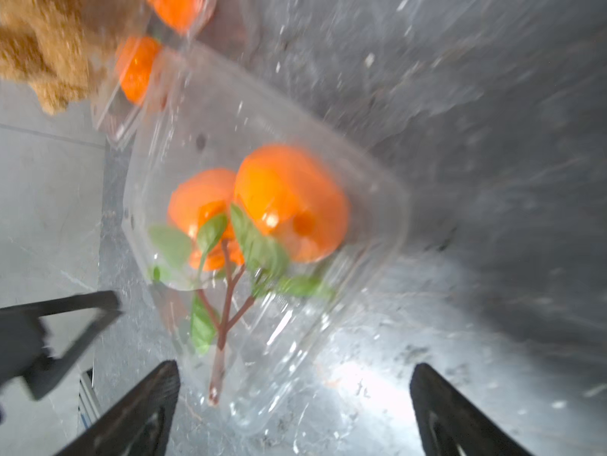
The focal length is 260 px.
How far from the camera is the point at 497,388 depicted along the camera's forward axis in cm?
10.9

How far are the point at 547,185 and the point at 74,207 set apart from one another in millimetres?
623

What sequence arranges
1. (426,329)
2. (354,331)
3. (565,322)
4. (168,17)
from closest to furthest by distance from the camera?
1. (565,322)
2. (426,329)
3. (354,331)
4. (168,17)

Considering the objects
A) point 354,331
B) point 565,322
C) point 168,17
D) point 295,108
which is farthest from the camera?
point 168,17

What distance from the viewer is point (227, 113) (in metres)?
0.216

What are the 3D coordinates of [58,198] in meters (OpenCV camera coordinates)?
(-0.430, -0.049, 0.436)

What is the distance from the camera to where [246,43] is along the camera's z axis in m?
0.201

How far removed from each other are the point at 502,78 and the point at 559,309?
3.47 inches

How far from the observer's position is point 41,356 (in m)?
0.172

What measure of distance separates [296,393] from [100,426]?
0.455 feet

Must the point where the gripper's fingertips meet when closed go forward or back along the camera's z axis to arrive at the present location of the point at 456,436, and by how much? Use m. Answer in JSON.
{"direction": "back", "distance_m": 0.023}

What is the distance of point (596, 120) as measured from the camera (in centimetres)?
9.3

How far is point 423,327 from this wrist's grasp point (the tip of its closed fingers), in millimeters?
68

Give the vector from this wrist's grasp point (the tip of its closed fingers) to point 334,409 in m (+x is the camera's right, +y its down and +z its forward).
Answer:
(0.020, 0.053, 0.061)

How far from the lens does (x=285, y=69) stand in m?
0.177

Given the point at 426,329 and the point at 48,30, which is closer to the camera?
the point at 426,329

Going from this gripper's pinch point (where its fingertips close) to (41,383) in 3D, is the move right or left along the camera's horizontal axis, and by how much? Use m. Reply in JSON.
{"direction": "left", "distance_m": 0.178}

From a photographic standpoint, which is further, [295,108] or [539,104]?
[295,108]

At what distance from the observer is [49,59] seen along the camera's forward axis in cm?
27.8

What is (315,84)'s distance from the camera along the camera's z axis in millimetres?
163

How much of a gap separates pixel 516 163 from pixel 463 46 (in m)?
0.054

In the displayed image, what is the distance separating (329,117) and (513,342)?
0.138 metres

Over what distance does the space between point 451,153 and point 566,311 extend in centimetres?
7.1

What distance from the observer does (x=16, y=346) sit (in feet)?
0.548

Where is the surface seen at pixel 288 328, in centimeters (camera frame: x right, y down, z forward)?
(-1.1, 6.5, 17.7)

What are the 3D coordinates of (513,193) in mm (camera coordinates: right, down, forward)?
(86, -13, 106)
